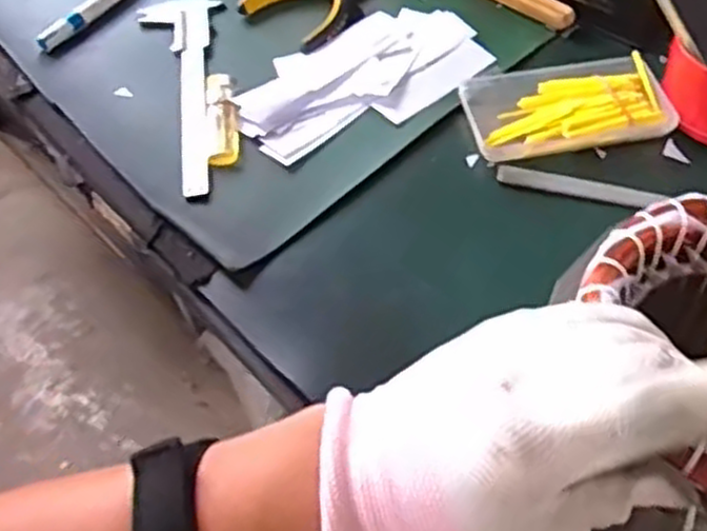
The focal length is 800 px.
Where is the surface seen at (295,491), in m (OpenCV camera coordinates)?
(-0.021, 0.082, 0.321)

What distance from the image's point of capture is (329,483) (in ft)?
1.033

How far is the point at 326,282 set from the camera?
0.538 m

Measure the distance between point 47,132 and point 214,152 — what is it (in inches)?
5.24

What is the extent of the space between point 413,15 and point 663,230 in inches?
14.95

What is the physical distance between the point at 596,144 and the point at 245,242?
262 mm

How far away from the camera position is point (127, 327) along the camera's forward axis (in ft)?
4.854

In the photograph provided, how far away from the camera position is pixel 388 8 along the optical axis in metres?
0.684

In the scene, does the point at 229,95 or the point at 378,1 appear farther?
the point at 378,1

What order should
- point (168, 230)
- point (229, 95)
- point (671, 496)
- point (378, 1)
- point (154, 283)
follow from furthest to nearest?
point (154, 283)
point (378, 1)
point (229, 95)
point (168, 230)
point (671, 496)

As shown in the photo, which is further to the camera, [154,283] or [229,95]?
[154,283]

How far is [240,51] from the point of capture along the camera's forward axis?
66.0 centimetres

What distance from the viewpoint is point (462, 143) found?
0.588 metres

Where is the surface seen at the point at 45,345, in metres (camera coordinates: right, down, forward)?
(-0.505, 0.121, 1.415)

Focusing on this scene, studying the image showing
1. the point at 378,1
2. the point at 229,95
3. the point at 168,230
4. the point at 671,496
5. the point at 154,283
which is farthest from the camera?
the point at 154,283

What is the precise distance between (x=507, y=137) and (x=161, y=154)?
0.835ft

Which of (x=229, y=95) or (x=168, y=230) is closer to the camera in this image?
(x=168, y=230)

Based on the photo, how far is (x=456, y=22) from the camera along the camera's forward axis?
0.657m

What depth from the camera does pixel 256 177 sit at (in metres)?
0.580

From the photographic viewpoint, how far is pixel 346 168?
22.72 inches

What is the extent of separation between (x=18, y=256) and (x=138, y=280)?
227mm

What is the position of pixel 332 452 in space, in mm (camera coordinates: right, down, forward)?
(-7, 68, 320)

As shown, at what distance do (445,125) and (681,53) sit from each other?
18.3cm
